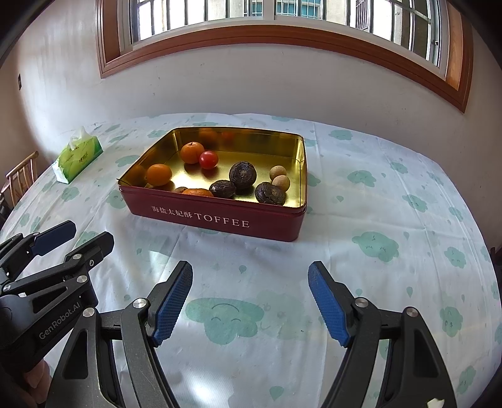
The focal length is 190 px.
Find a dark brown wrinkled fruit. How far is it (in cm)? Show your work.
Location: (223, 189)
Edges: (209, 187), (235, 190)
Size in the image = sqrt((235 - 209)^2 + (190 - 187)^2) = 26 px
True size ≈ 3.3 cm
Depth = focal length * true size / size in the image = 190 * 3.3 / 26 = 24.1 cm
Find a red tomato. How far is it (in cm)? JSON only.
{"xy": [208, 160], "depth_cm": 29.1}
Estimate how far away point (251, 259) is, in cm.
19.6
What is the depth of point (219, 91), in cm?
56.0
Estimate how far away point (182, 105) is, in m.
0.621
